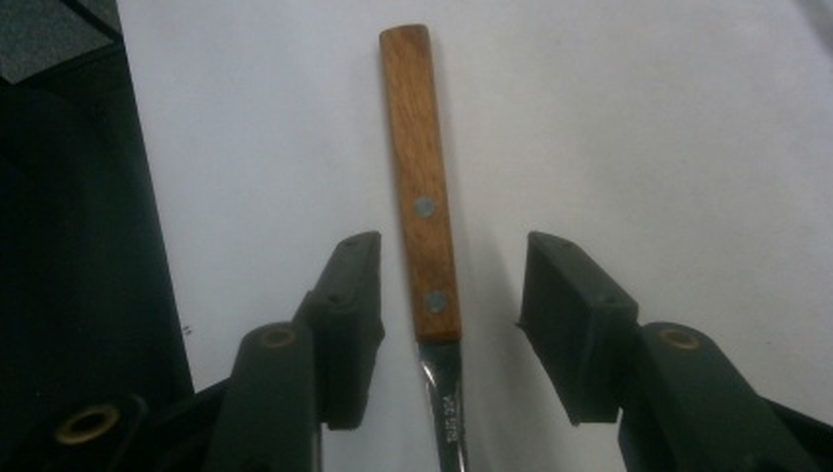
> So how long's the handle at (x=405, y=42)?
About 9.8 cm.
> Can you estimate how wide the handle at (x=405, y=42) actually is?
About 1.3 cm.
> From the camera, how far is the handle at (x=405, y=42)?
About 13.5 cm.
